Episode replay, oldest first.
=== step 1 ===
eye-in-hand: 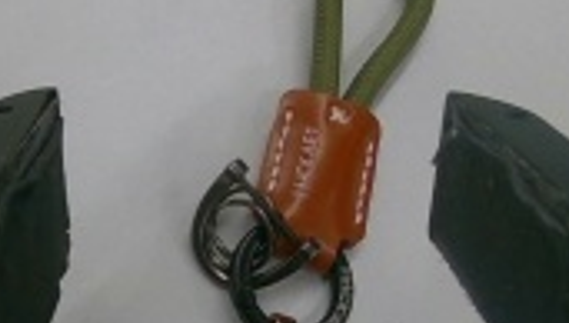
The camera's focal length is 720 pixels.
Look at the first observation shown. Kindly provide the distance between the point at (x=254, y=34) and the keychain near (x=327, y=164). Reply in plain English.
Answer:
It's about 1.8 inches.
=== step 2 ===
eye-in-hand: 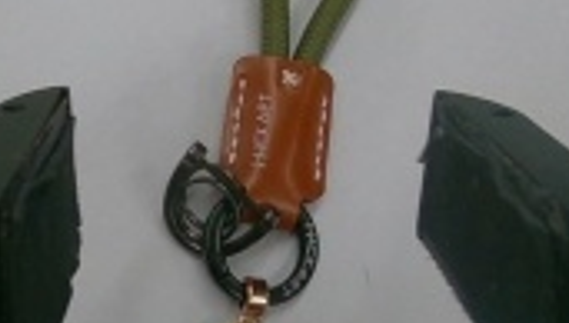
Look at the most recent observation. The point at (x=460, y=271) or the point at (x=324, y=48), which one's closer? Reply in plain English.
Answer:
The closer one is the point at (x=460, y=271).
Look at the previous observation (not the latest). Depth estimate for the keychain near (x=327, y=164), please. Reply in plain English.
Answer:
Around 6.4 inches.
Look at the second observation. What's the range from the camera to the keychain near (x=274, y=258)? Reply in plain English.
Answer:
Its depth is about 6.8 inches.
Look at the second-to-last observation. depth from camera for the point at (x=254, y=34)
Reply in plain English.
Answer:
It's 7.4 inches away.
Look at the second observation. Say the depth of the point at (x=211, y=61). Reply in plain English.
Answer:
Maybe 7.2 inches.
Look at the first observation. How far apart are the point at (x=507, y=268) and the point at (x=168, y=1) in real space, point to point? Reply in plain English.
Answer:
I get 4.7 inches.
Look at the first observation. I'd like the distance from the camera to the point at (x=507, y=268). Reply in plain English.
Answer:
The point at (x=507, y=268) sits about 3.7 inches away.
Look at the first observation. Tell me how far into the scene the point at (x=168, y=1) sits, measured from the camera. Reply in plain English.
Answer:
Depth: 7.3 inches.
